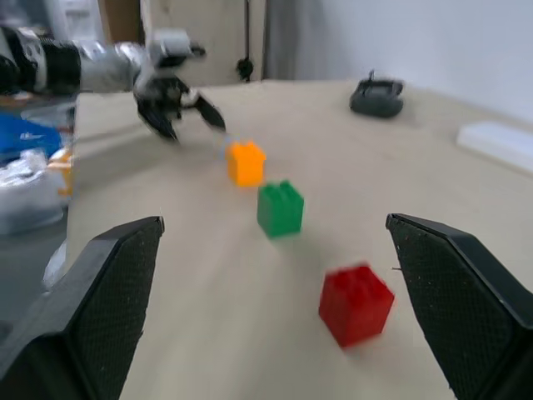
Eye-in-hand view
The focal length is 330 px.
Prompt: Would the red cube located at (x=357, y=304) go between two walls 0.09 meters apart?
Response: yep

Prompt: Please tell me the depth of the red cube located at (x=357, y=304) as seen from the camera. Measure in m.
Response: Roughly 0.190 meters from the viewpoint.

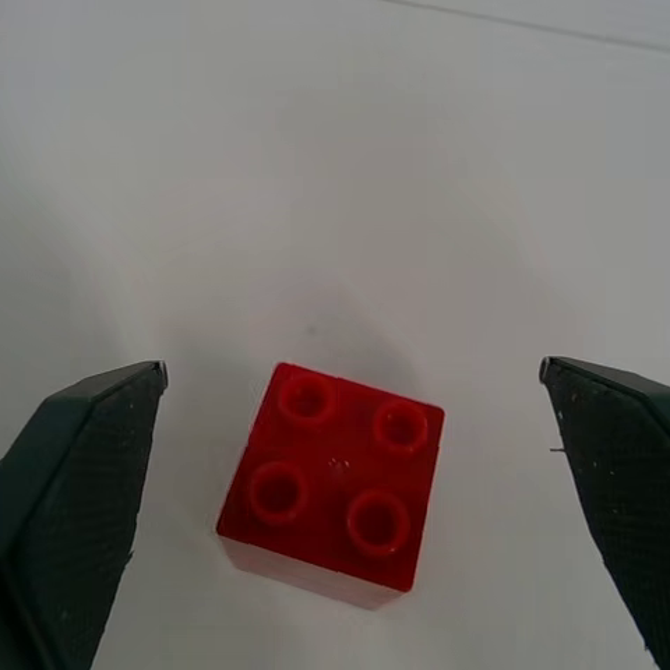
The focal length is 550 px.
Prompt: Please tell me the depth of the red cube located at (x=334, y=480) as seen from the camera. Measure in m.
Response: Roughly 0.097 meters from the viewpoint.

